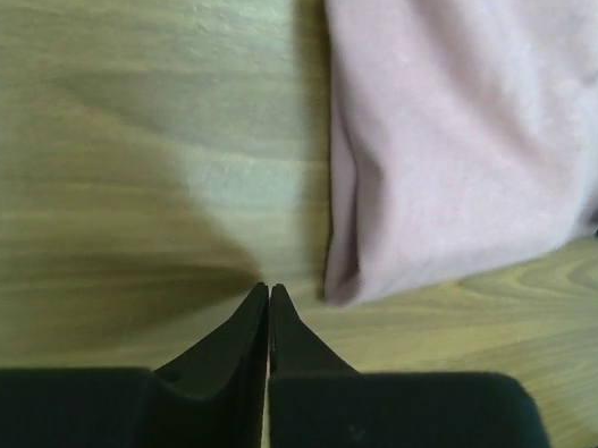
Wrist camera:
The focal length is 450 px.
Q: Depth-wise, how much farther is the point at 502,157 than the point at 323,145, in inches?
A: Approximately 0.9 inches.
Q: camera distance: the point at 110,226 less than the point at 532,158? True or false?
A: True.
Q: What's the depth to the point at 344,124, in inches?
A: Approximately 5.6 inches.
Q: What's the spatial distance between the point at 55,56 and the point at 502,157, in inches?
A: Approximately 5.9 inches.
